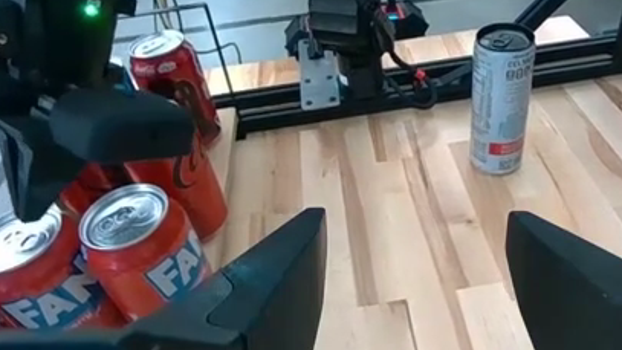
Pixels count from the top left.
Input: Give an estimate of the overall length of the can at (506,40). In millimeters, please. Format: JSON
Output: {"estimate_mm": 158}
Input: From where this photo was taken, how far away is the can at (506,40) in millimeters? Format: JSON
Output: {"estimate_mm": 463}
Input: Can you estimate how wide the can at (506,40) actually is in millimeters? Format: JSON
Output: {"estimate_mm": 54}
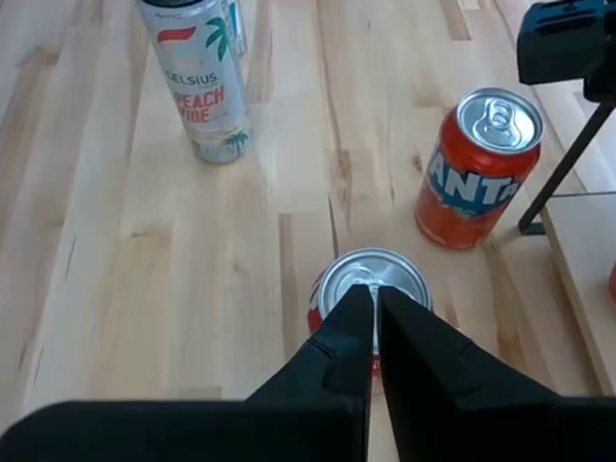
Input: Give an estimate of the overall length of the red can at (485,157). In millimeters, please. Format: JSON
Output: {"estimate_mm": 122}
Input: From where this photo was taken, how far away is the red can at (485,157) in millimeters? Format: JSON
Output: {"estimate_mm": 268}
Input: Can you estimate how wide the red can at (485,157) actually is in millimeters? Format: JSON
Output: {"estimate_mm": 60}
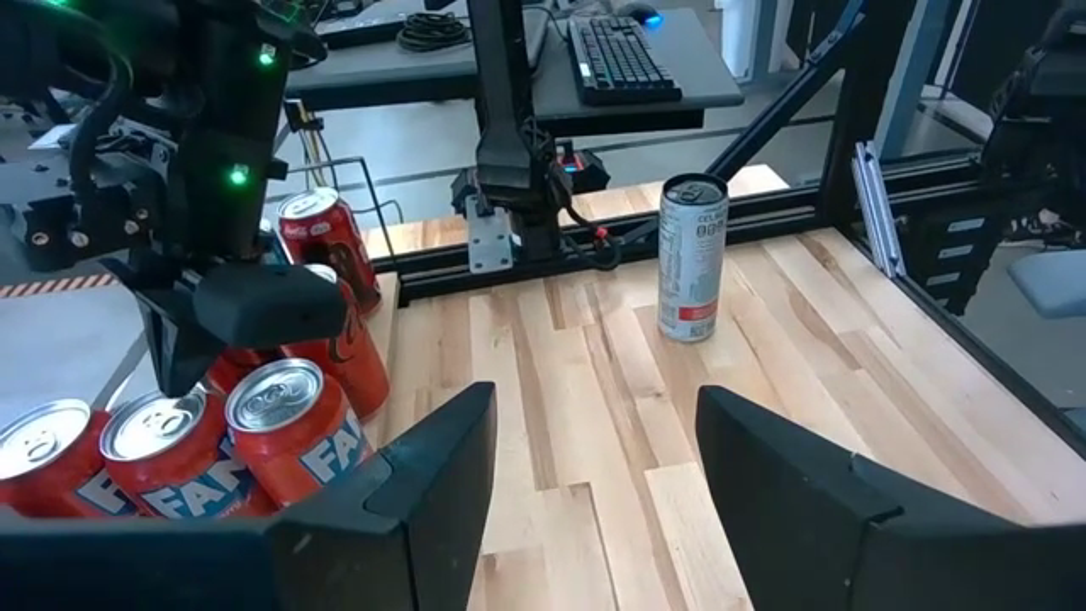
Input: From where this photo was taken, how far away is the can at (696,192) in millimeters? Format: JSON
Output: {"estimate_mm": 461}
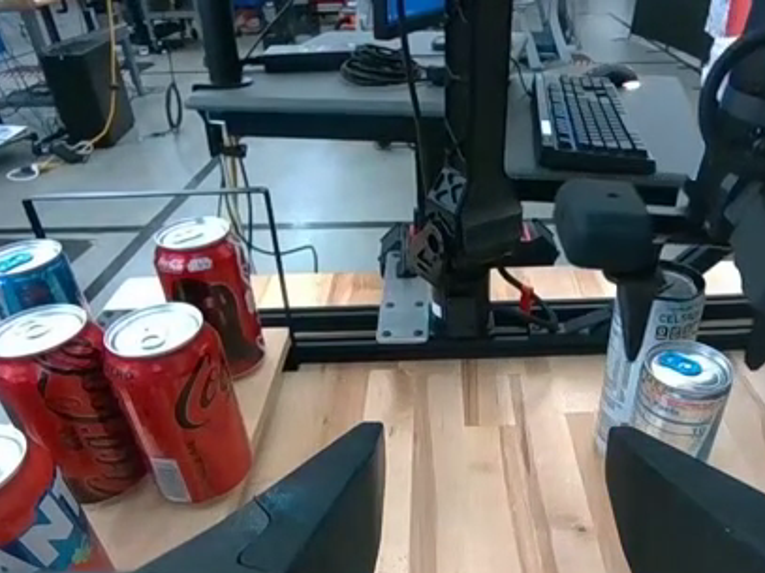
Input: From where this photo was taken, how far away is the shelved can at (25,271) in millimeters? Format: JSON
Output: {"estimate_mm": 390}
